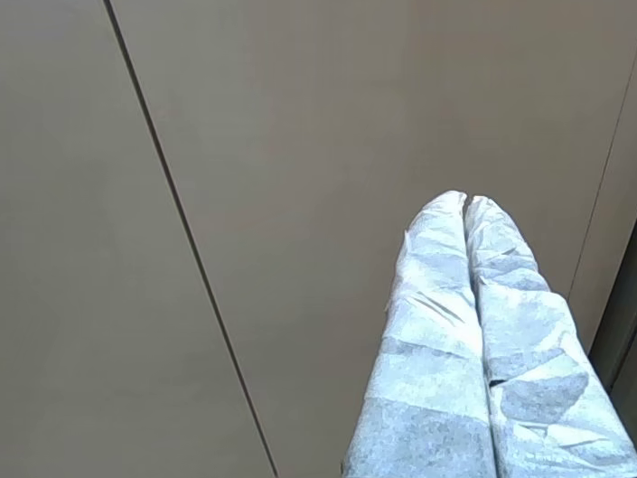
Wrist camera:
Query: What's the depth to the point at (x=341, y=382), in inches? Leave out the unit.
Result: 36.0
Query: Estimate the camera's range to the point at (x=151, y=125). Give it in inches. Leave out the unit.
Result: 23.2
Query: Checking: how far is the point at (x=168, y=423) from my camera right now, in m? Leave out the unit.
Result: 0.940
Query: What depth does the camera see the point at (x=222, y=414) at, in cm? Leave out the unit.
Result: 93.7
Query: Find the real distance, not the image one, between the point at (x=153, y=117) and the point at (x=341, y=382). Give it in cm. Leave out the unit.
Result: 51.1
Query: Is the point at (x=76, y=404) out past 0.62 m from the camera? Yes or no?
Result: yes
